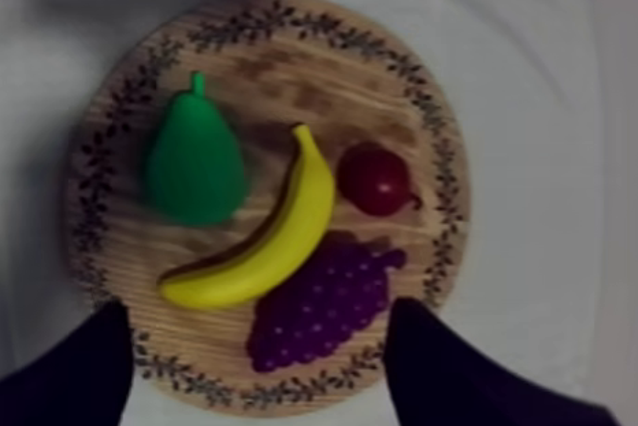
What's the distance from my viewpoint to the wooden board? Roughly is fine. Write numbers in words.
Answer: Thirty-three centimetres.
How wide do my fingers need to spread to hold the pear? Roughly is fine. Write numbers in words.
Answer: Six centimetres.
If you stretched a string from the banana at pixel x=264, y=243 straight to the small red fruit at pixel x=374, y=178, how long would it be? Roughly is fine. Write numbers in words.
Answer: Eight centimetres.
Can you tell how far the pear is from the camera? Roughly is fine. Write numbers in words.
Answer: Thirty-one centimetres.
